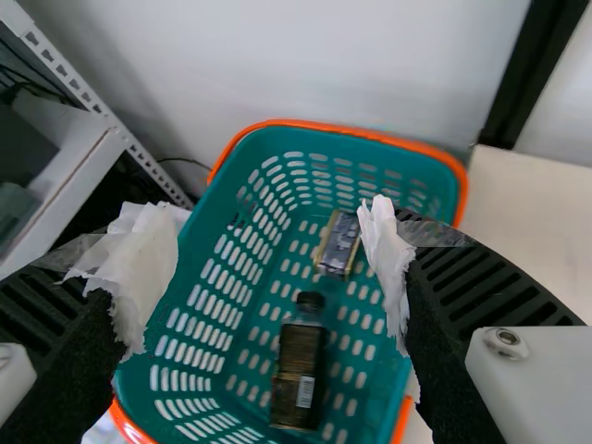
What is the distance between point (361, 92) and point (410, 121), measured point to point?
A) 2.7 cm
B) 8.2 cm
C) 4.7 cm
B) 8.2 cm
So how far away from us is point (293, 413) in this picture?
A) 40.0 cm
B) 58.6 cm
A) 40.0 cm
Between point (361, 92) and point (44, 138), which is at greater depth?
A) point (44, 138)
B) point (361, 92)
A) point (44, 138)
